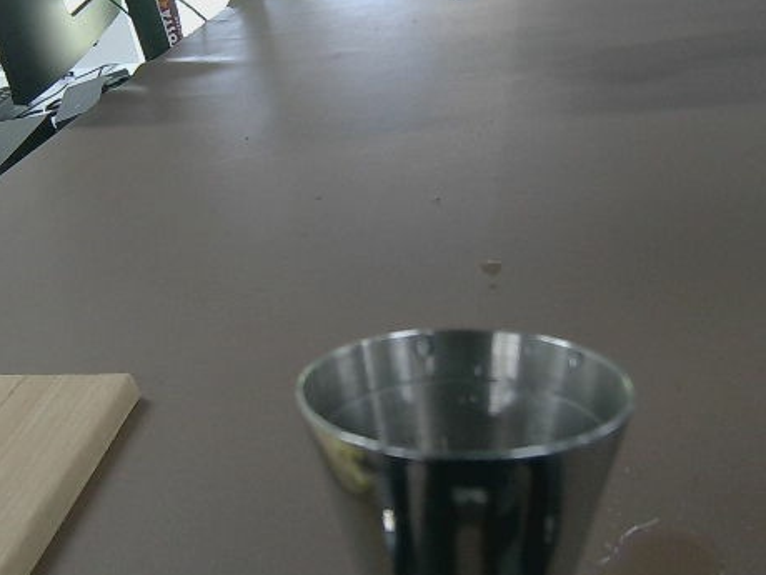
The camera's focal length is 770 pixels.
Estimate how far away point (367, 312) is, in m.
0.458
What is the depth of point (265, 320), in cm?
46.7
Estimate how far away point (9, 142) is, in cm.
93.8
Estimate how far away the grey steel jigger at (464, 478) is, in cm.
10.9
